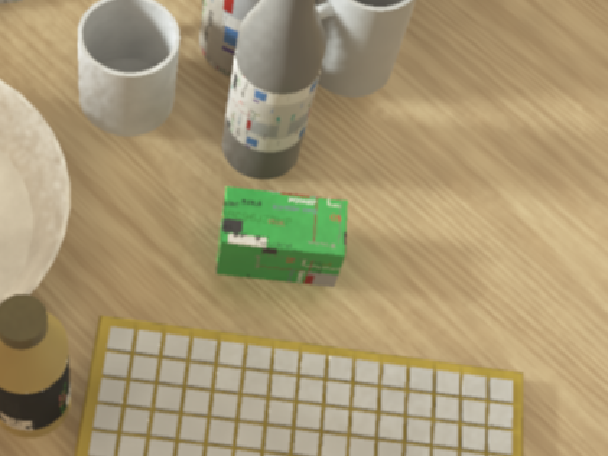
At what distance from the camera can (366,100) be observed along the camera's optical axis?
1035 millimetres

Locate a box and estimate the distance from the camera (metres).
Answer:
[282, 237], 0.908 metres

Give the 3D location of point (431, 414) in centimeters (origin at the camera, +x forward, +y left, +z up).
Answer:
(89.7, -8.7, -12.8)

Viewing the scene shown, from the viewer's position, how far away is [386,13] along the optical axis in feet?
3.094

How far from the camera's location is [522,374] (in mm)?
925

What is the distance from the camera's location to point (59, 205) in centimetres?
91.1

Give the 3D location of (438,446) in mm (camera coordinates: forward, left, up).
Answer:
(890, -91, -149)

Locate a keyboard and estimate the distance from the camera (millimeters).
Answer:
(302, 437), 877 millimeters

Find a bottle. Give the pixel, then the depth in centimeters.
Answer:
(278, 64), 86.2 centimeters

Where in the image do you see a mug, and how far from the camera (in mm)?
(361, 28), 957 mm

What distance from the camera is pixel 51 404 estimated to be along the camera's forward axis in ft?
2.725

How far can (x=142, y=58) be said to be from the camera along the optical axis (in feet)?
3.336

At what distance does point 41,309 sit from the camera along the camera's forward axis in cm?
76.7

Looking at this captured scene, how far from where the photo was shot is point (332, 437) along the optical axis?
880mm

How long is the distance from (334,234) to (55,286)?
0.200 m
